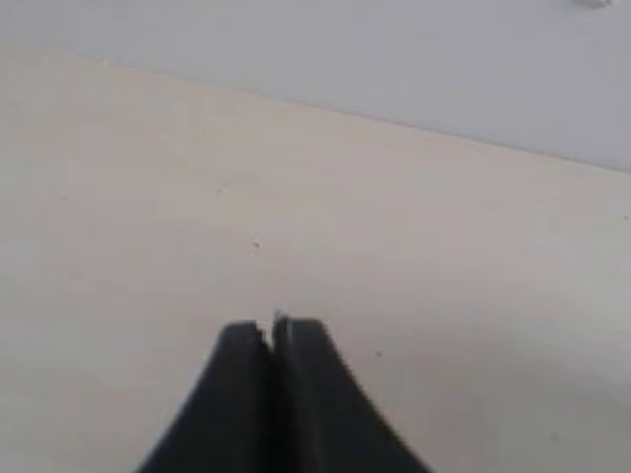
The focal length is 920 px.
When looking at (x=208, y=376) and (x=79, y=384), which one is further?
(x=79, y=384)

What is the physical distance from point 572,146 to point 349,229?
0.23 meters

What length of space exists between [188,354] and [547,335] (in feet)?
0.65

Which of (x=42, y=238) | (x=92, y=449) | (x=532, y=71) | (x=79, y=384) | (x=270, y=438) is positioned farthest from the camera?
(x=532, y=71)

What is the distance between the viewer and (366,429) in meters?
0.09

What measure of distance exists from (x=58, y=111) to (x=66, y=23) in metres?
0.10

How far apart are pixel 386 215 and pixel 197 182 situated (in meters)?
0.12

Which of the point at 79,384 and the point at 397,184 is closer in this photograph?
the point at 79,384

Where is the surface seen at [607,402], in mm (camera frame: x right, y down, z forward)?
(141, 79, 470)

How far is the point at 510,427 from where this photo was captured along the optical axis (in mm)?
441

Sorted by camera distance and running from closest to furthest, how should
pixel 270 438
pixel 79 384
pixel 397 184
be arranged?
1. pixel 270 438
2. pixel 79 384
3. pixel 397 184

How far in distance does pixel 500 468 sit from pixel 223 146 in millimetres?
292

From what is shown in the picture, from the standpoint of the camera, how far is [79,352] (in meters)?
0.42

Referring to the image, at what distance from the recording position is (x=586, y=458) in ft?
1.42

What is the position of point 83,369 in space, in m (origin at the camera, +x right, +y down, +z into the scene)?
(-0.104, 0.059, 0.415)

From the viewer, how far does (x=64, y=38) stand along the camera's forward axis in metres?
0.69

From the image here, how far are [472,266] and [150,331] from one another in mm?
204

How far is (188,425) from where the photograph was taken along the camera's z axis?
3.60 inches

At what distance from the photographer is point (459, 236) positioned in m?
0.58

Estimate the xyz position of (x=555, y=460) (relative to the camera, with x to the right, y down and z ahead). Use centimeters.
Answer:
(10.5, 9.8, 42.8)

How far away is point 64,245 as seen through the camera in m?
0.49

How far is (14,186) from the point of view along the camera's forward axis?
0.53m

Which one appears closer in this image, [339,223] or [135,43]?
[339,223]
